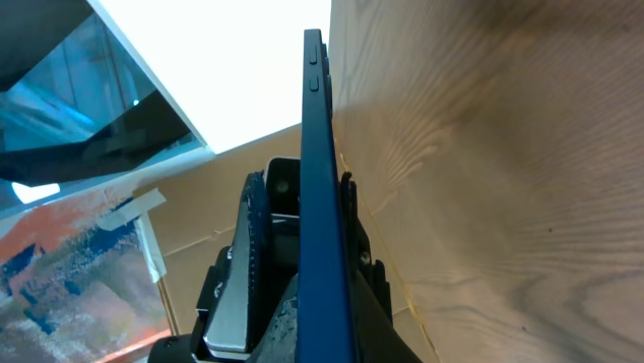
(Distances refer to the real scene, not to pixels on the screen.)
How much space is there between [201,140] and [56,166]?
345mm

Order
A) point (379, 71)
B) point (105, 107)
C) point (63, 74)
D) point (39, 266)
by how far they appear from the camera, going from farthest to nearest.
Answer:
point (39, 266)
point (105, 107)
point (63, 74)
point (379, 71)

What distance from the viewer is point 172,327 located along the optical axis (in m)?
0.783

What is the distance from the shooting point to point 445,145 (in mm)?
421

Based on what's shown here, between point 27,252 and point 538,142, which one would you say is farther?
point 27,252

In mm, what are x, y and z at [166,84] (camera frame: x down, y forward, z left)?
(-187, 631, 301)

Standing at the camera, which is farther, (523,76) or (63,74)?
(63,74)

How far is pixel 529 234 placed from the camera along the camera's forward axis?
330 millimetres

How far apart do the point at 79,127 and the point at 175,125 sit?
0.633ft

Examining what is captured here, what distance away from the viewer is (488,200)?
14.79 inches

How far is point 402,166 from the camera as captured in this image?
57.1cm

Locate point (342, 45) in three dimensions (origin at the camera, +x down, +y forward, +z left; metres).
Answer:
(-0.265, 0.639, -0.041)

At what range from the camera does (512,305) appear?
1.324ft

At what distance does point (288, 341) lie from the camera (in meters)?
0.062

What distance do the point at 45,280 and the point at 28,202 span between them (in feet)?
0.694

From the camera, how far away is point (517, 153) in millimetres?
307

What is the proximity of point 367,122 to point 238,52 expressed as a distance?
0.286 metres

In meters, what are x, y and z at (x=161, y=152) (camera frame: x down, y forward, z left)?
(-0.080, 0.886, 0.436)

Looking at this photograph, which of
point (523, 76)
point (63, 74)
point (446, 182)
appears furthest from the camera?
point (63, 74)

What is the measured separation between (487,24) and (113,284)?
3.124 feet

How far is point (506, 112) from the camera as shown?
0.302 meters

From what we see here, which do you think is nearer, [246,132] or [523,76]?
[523,76]

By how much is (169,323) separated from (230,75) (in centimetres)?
60.6
